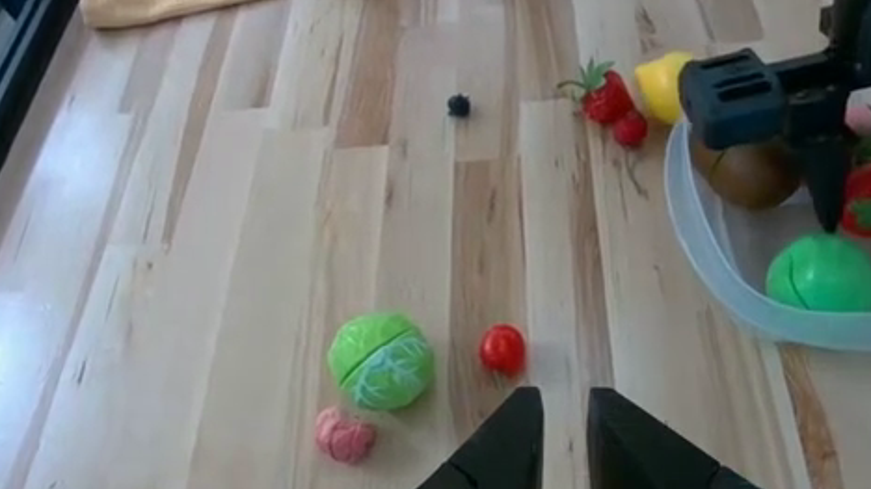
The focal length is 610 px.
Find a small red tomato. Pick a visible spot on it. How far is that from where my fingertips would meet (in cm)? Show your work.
Where the fingertips would meet: at (576, 418), depth ≈ 11.0 cm
Small red tomato: at (501, 348), depth ≈ 31.2 cm
Ahead = object depth - fingertip depth = 31.2 - 11.0 = 20.2 cm
Right of the fingertips ≈ -2.0 cm
Down from the fingertips ≈ -0.1 cm
Straight-line distance = √(ahead² + right² + down²) = √(20.2² + (-2.0)² + (-0.1)²) = 20.3 cm
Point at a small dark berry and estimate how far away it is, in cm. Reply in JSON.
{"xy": [460, 103], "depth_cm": 39.7}
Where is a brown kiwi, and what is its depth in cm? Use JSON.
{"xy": [752, 171], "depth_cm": 33.2}
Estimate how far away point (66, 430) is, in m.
0.32
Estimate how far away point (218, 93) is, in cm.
42.8
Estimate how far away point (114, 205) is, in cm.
38.9
